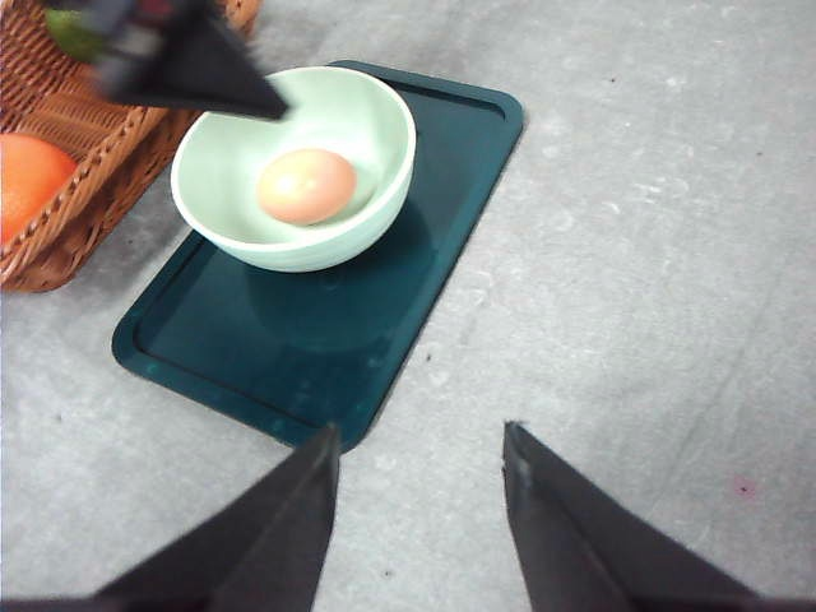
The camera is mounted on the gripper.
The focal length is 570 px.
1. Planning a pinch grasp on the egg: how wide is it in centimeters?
6.1
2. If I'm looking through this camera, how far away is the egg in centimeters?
33.0
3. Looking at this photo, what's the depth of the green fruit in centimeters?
42.5
